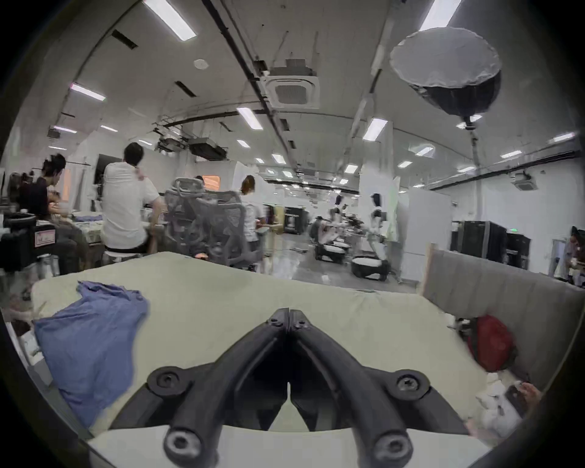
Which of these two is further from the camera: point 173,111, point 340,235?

Point 173,111 is further away.

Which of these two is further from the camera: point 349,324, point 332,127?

Point 332,127 is further away.

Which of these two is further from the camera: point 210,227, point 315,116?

Point 315,116 is further away.

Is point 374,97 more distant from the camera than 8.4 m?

No

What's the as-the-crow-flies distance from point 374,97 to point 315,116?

Roughly 2.43 m.

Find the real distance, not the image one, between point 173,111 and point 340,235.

About 7.86 m, straight-line.

